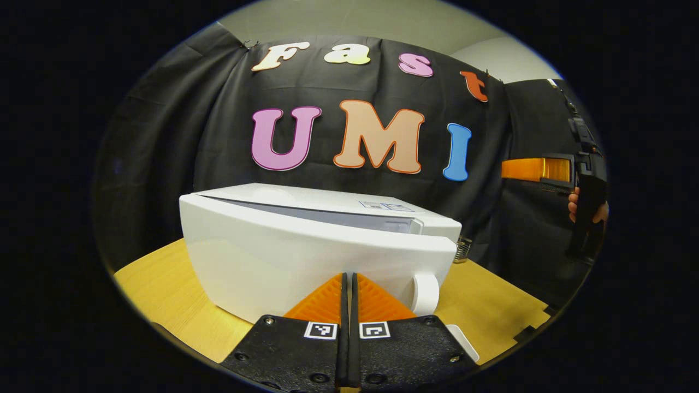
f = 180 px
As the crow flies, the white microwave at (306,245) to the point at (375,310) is 8.0 centimeters.
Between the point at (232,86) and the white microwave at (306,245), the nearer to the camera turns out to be the white microwave at (306,245).
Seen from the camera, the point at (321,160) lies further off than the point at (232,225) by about 46.7 centimeters.
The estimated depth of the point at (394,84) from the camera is 55.9 centimeters.
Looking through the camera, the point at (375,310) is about 8.6 centimeters away.
